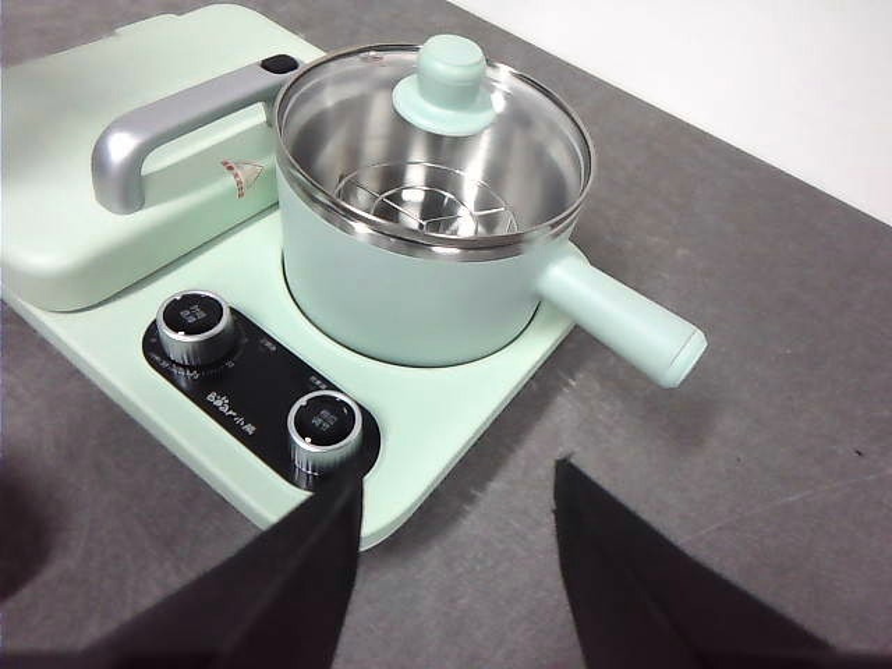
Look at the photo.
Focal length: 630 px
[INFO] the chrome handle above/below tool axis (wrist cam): up: 48 millimeters
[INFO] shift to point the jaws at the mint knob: left: 10 millimeters, up: 75 millimeters
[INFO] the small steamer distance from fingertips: 168 millimeters
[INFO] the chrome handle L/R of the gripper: left
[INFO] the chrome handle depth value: 306 millimeters
